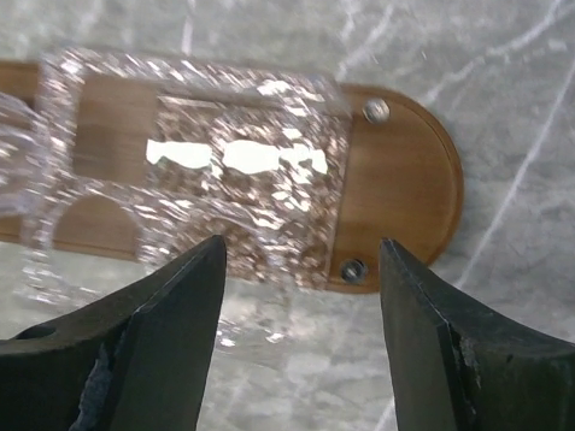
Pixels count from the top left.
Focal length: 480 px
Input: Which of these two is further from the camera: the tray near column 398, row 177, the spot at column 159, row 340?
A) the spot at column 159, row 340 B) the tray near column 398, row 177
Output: B
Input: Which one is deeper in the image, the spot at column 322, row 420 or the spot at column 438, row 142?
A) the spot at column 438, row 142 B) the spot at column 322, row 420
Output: B
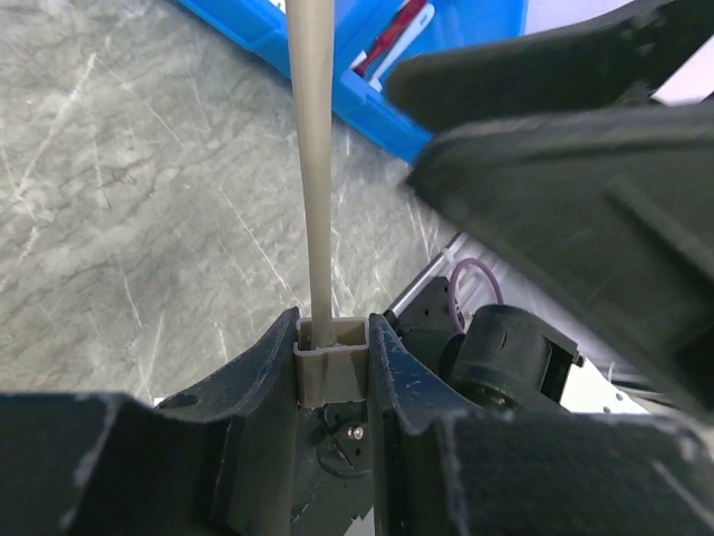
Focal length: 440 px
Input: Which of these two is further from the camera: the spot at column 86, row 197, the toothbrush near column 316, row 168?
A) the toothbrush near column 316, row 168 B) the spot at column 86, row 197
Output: B
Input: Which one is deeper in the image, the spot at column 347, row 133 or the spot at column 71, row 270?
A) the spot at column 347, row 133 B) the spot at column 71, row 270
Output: A
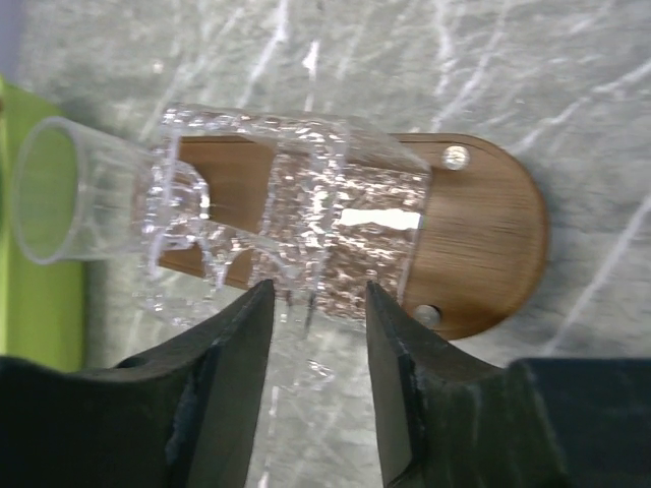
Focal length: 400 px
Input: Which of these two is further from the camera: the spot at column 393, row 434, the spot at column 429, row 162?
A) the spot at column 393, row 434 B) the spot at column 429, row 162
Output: B
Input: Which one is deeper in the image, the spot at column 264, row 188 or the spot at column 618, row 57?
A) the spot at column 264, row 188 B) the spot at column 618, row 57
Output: A
